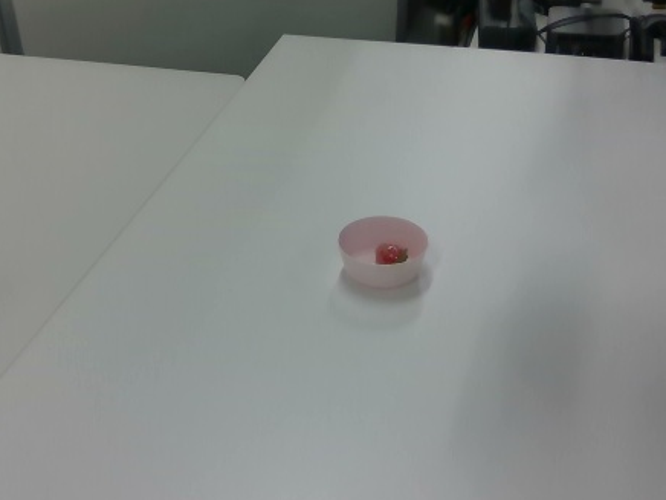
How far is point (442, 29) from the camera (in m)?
1.006
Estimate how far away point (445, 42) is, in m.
1.019
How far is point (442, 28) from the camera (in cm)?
100.5
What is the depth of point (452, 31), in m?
1.004
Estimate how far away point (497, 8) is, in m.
1.059
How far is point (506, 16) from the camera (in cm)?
105.4
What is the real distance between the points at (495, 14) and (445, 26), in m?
0.101
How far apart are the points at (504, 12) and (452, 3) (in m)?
0.104
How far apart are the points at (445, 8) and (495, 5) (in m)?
0.122
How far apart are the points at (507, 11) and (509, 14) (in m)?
0.004
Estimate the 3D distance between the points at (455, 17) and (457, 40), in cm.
2.6
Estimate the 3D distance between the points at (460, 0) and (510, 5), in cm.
9.9
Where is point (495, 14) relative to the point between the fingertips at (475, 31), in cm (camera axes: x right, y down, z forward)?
2.9, -2.5, 2.2
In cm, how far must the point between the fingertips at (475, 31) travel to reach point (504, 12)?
4.5
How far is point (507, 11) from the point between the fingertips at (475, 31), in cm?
4.6
